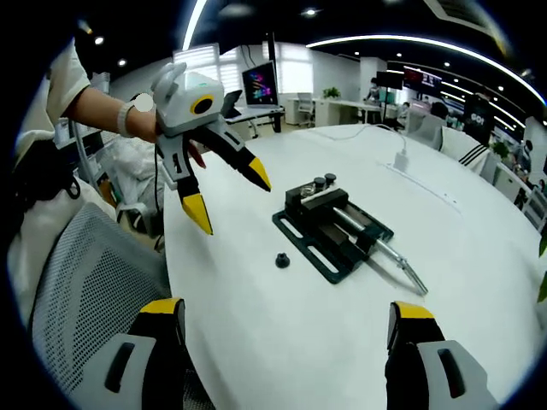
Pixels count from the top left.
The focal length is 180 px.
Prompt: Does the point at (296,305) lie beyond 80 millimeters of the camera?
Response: yes

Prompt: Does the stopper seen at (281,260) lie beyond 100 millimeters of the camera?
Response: yes

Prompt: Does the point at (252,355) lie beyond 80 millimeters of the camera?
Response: yes

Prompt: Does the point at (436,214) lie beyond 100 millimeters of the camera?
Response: yes

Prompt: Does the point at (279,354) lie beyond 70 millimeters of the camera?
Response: yes

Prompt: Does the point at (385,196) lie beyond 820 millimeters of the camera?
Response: no

